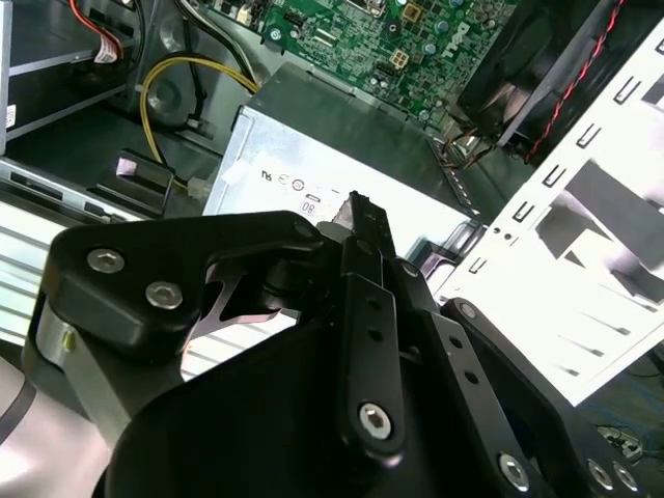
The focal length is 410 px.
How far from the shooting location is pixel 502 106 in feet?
0.73

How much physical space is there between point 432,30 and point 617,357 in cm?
44.3

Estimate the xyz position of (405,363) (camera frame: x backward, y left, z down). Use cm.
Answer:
(-8.9, -1.6, 2.5)

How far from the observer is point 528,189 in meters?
0.20

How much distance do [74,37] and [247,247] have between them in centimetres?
26.1

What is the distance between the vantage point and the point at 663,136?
343mm

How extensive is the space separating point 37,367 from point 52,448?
0.40 m

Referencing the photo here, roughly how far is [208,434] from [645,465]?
269.5 cm

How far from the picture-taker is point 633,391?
67.23 inches

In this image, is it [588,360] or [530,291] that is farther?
[588,360]

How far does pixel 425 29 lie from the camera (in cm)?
30.0

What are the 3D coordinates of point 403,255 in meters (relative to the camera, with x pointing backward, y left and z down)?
(-0.237, -0.042, 0.005)

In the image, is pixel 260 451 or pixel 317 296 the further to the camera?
pixel 317 296

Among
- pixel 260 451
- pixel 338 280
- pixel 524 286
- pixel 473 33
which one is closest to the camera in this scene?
pixel 260 451

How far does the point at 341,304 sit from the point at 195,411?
0.04 meters

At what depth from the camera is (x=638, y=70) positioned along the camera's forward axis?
167 mm

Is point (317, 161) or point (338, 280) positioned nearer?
point (338, 280)

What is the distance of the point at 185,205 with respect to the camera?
26.1cm

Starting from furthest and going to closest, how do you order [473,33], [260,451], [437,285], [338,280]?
[473,33], [437,285], [338,280], [260,451]

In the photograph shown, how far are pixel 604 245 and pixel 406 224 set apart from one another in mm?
288

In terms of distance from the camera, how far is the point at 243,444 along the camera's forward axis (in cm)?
6.0

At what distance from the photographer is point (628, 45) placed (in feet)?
0.56

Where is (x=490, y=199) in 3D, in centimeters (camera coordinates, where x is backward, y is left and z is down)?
(-25.3, -9.9, -2.9)
